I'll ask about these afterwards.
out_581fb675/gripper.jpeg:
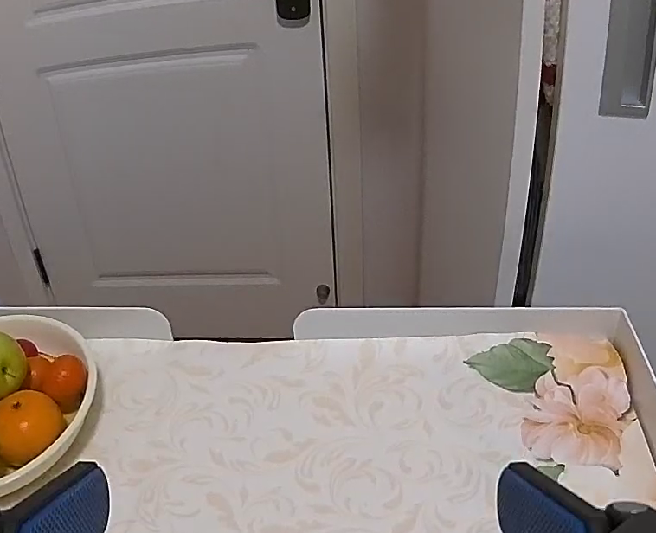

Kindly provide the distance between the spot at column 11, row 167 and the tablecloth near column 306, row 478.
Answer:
Approx. 131.4 cm
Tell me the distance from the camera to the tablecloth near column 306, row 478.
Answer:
Approx. 41.9 cm
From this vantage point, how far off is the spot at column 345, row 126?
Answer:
Approx. 134.7 cm
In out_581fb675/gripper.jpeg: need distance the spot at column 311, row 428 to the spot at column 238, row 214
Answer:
Approx. 107.3 cm
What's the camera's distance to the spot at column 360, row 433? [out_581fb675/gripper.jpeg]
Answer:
Approx. 45.1 cm
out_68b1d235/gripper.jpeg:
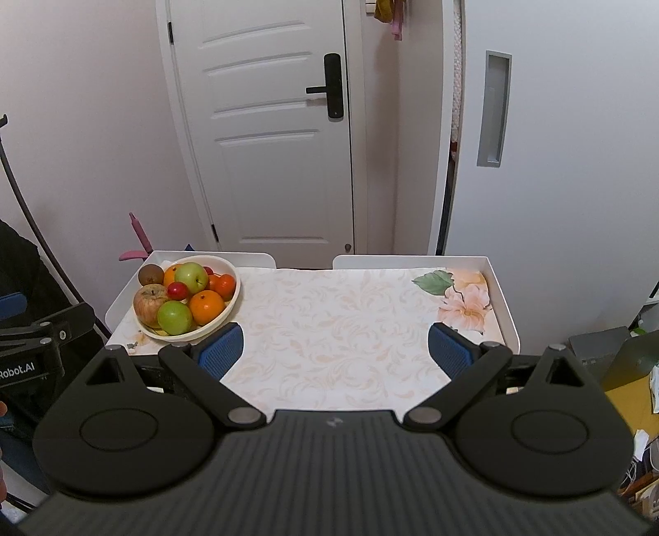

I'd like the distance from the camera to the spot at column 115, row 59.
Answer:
Approx. 75.9 cm
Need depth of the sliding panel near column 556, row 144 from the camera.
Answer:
Approx. 42.0 cm
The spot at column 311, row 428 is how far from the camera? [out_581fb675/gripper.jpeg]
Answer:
Approx. 45.7 cm
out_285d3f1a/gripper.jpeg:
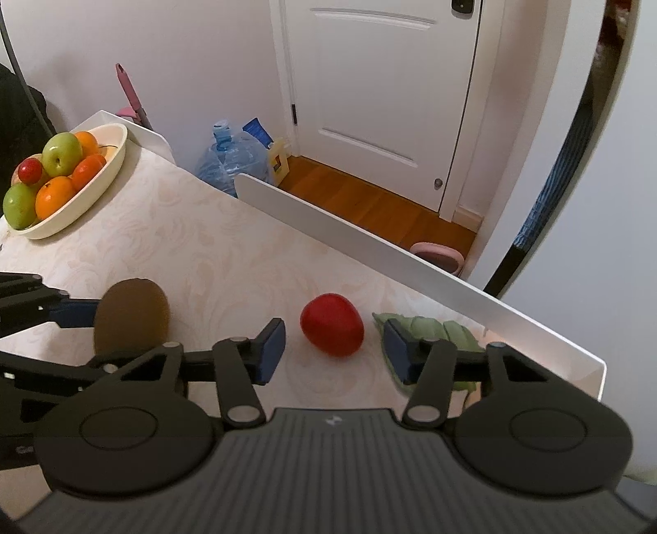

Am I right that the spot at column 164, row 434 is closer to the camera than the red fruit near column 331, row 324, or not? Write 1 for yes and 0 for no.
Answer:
1
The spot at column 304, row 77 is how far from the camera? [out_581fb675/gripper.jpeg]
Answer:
Approx. 129.2 cm
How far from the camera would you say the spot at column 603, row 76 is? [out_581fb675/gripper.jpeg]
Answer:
Approx. 46.7 cm
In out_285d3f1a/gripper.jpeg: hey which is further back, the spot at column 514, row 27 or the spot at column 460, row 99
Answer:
The spot at column 460, row 99
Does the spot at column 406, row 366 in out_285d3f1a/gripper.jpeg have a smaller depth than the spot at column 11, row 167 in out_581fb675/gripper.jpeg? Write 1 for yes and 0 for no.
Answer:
1
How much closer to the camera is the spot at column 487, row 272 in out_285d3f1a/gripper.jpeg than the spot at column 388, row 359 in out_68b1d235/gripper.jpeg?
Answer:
16.4 cm
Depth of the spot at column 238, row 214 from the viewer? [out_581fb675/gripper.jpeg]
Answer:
Approx. 148.5 cm
